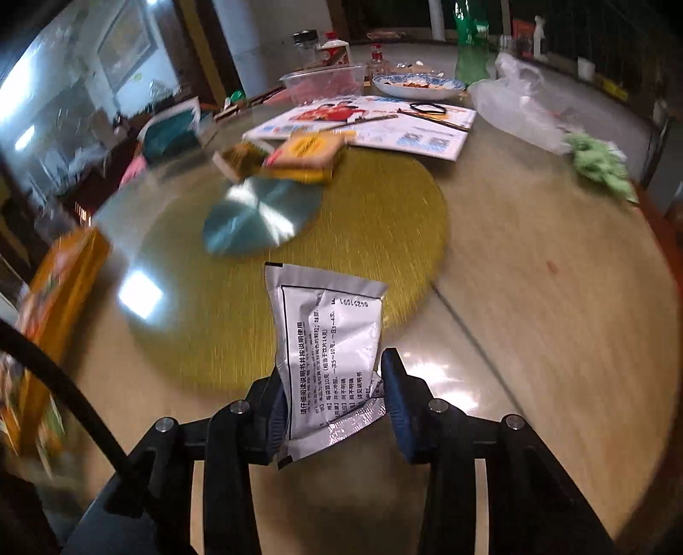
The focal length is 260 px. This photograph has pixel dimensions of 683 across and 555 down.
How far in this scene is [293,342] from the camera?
0.294 feet

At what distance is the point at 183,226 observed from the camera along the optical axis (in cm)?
24.0

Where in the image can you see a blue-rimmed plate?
(418,86)

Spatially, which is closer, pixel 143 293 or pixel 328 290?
pixel 328 290

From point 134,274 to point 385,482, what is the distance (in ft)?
0.943

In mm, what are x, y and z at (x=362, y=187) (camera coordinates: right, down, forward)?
(21, -88, 216)

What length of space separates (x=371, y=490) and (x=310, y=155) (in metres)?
0.262

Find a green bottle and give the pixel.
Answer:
(470, 56)

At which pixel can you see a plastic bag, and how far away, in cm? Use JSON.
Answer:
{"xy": [517, 107], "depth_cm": 20.3}

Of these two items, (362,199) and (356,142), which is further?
(356,142)

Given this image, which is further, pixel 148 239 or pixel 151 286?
pixel 148 239

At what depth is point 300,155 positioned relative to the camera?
225mm

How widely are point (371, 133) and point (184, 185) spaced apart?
307 millimetres

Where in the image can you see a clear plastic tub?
(325, 83)

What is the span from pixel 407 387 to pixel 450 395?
0.208 ft

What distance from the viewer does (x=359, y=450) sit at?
0.404ft

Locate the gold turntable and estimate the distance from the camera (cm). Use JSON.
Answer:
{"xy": [376, 222], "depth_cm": 19.0}

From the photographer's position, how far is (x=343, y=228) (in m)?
0.192

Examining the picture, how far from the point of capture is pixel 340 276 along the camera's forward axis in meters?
0.104

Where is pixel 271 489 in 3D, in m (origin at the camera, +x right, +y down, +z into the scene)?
(-0.039, 0.115, 0.115)

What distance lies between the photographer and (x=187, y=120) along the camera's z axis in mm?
327

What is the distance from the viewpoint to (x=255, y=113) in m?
0.495

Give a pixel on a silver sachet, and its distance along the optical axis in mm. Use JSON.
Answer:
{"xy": [329, 342], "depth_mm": 99}
